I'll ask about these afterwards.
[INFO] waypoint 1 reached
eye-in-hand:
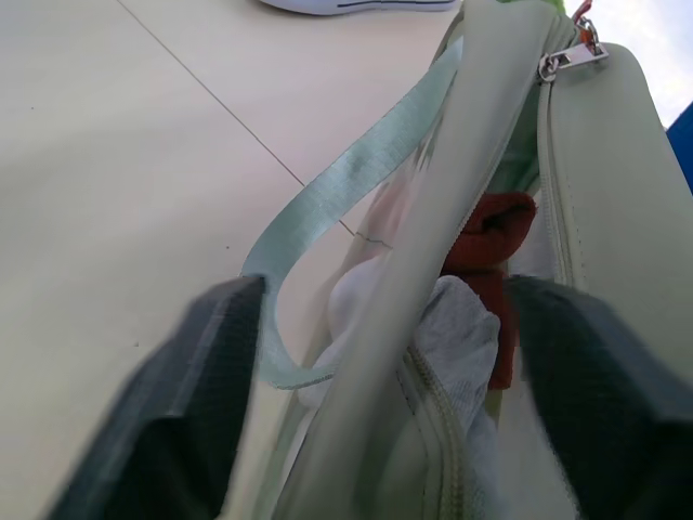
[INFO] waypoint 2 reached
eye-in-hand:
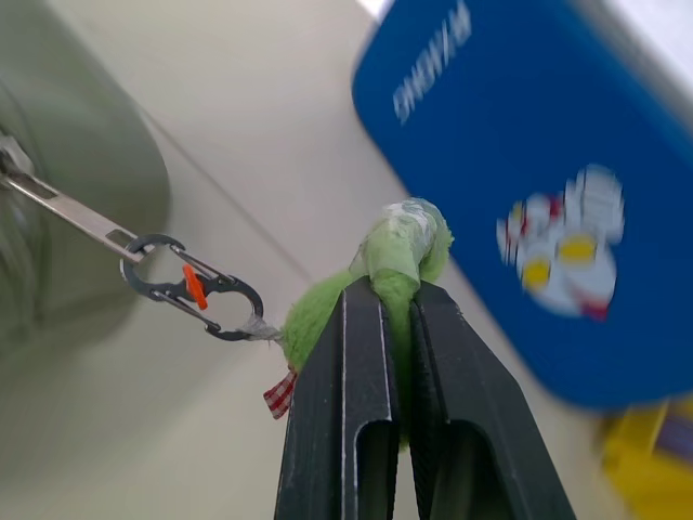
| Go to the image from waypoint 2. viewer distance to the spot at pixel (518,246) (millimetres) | 305 |
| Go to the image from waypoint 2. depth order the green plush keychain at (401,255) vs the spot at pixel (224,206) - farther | spot at pixel (224,206) |
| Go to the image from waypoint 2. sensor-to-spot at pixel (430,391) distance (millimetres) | 62 |
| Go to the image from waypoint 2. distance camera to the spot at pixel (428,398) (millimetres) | 63 |
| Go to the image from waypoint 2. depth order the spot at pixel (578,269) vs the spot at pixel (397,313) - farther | spot at pixel (578,269) |
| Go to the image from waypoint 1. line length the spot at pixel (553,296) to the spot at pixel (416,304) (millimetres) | 27 |
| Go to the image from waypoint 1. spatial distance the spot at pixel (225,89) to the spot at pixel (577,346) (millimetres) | 350 |
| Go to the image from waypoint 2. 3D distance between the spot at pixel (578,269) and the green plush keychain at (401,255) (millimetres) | 240 |
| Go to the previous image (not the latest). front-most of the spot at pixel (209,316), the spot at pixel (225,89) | spot at pixel (209,316) |
